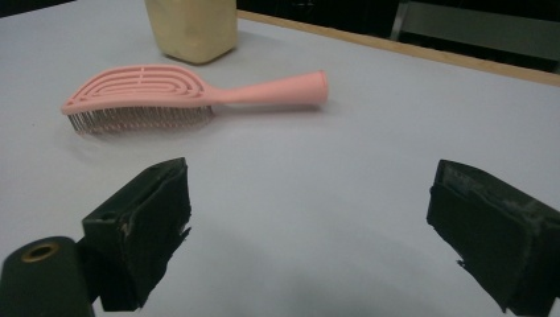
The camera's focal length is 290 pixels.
Work out which of point 110,289 and point 509,116 is closer to the camera. Use a full sentence. In the depth comparison of point 110,289 and point 509,116, the closer one is point 110,289.
For this image, determine the depth of point 292,85. Use a full sentence. The distance between the lens and point 292,85 is 25.3 centimeters.
Work out whether point 82,156 or point 144,284 is the more distant one. Use a full sentence. Measured from the camera, the farther of point 82,156 and point 144,284 is point 82,156.
Of point 383,185 and point 267,127, which is a longer way from the camera? Use a full sentence. Ranking point 383,185 and point 267,127 by depth, the farther comes out as point 267,127.
need distance point 144,284 to point 267,127
Tell me briefly. Straight-line distance, point 144,284 to point 267,127: 19.8 centimeters.
Say how far point 292,85 is from point 82,156. Use a full sentence. distance from point 292,85 to point 82,156 is roughly 18.0 centimeters
How far is point 110,289 from point 509,116? Use a full sentence. distance from point 110,289 to point 509,116 is roughly 33.8 centimeters
